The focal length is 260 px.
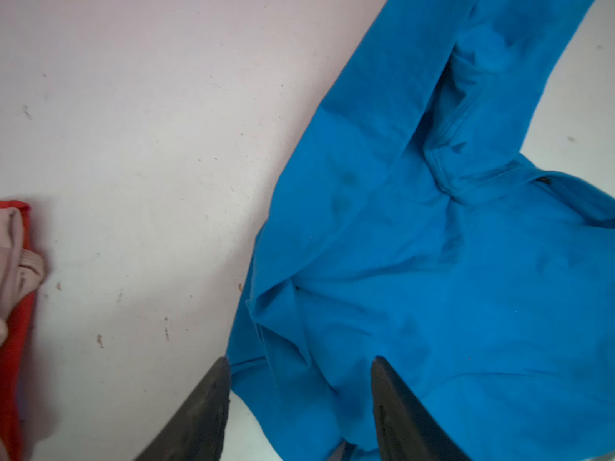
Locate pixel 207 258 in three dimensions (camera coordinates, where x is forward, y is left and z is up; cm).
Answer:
(22.9, 9.0, -2.3)

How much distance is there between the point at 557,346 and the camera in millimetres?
203

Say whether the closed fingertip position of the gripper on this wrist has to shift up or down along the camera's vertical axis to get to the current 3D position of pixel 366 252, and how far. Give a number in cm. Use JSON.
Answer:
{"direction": "up", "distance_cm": 3.4}

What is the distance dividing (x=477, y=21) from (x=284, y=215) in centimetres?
15.6

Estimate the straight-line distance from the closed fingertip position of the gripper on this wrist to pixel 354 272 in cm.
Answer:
10.8

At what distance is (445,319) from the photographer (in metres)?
0.20

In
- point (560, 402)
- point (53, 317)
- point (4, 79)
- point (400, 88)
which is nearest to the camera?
point (400, 88)

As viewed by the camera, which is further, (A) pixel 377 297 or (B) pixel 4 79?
(B) pixel 4 79

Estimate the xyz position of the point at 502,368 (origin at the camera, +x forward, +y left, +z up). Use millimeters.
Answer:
(199, -146, -97)

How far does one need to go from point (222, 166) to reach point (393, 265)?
182 mm

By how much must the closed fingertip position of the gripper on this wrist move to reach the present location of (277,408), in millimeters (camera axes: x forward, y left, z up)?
(88, 18, -68)

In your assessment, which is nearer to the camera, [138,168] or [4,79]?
[138,168]

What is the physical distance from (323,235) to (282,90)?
0.18 meters

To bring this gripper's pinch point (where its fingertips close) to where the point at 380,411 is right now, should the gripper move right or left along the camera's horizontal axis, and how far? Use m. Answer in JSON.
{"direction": "right", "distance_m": 0.027}

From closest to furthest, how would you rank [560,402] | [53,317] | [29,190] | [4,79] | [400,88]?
[400,88], [560,402], [53,317], [29,190], [4,79]

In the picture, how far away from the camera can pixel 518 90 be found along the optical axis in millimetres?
171

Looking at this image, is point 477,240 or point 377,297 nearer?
point 377,297

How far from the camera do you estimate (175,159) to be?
258 millimetres

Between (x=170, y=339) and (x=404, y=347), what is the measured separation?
7.09 inches

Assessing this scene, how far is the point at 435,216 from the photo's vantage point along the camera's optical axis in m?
0.23

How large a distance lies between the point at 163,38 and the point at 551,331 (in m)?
0.48

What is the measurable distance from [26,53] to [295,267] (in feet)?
1.41

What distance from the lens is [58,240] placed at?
236 mm

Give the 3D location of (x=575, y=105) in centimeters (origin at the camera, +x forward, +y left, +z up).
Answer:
(26.8, -27.1, 11.9)

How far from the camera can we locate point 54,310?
0.716ft

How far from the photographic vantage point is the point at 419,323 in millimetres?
172

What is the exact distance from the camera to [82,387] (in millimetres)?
202
